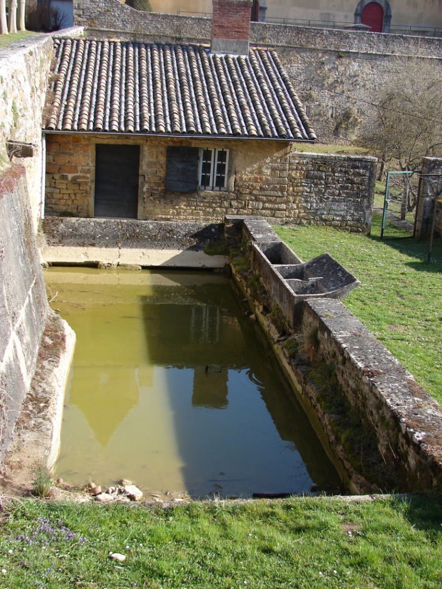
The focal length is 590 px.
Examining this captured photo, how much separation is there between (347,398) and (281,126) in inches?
391

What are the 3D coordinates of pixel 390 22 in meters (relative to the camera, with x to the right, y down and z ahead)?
(10.57, -16.91, 37.00)

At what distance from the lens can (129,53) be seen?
16.2m

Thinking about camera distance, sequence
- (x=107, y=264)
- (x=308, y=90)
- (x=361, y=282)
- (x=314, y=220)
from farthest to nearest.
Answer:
(x=308, y=90) > (x=314, y=220) > (x=107, y=264) > (x=361, y=282)

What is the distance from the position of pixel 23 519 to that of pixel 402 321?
19.3 feet

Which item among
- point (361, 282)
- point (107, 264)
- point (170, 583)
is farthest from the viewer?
point (107, 264)

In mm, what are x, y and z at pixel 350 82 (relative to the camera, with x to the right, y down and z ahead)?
(6575, -10779, 30250)

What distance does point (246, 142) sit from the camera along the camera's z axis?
47.9 feet

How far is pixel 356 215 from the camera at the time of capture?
1516cm

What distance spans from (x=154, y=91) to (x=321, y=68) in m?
17.5

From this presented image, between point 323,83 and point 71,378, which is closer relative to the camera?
point 71,378

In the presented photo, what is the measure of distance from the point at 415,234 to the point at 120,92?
8.08 metres

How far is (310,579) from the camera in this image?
343 cm

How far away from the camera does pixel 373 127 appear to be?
28734 mm

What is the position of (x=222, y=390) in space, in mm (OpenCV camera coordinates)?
(20, 1237, 7688)

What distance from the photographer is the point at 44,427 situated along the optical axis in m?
5.42

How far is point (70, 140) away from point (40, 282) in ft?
23.3

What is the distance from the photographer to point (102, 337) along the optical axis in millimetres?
9016

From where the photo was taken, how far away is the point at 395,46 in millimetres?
30469

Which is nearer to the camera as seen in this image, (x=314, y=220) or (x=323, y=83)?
(x=314, y=220)

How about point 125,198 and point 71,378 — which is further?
point 125,198

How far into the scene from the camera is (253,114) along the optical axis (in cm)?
1480

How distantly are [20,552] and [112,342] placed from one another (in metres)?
5.42
